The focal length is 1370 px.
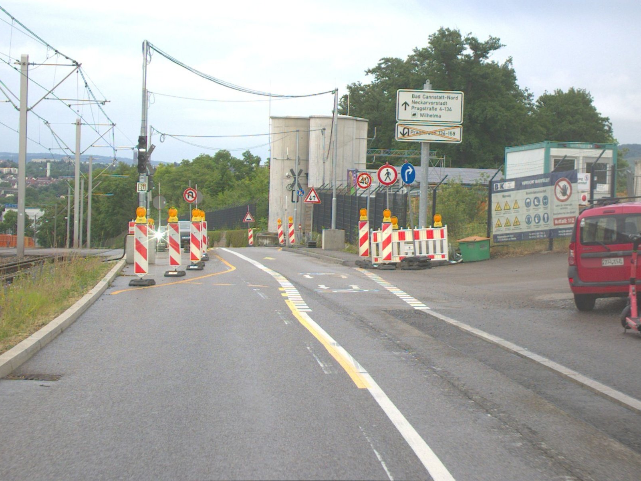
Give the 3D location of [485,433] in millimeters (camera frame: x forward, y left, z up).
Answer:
(10100, -1214, -1404)

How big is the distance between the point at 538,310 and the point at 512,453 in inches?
543

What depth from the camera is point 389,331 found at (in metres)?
18.7

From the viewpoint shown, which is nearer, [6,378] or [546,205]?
[6,378]

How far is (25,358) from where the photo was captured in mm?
13525

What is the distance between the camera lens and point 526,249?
125 feet

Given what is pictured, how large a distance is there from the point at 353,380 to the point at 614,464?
4471 mm

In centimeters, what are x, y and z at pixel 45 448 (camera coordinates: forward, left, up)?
(914, 184, -138)

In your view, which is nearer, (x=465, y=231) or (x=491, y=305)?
(x=491, y=305)

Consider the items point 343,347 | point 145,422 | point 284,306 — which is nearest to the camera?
point 145,422

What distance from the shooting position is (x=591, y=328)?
19139 mm

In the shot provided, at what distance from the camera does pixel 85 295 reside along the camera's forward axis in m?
23.5

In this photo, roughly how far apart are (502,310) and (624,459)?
13950 mm

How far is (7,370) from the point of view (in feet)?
41.2

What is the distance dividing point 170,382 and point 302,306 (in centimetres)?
1090

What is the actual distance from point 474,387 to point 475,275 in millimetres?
21511

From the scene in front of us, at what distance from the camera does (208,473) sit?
327 inches

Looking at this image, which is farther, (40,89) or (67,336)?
(40,89)

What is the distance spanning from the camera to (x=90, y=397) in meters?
11.7

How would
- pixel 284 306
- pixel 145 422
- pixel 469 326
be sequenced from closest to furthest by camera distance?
pixel 145 422 < pixel 469 326 < pixel 284 306

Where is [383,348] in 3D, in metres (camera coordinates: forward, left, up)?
(16.21, -0.75, -1.27)

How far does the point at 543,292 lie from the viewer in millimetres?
27121

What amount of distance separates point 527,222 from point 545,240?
870 mm
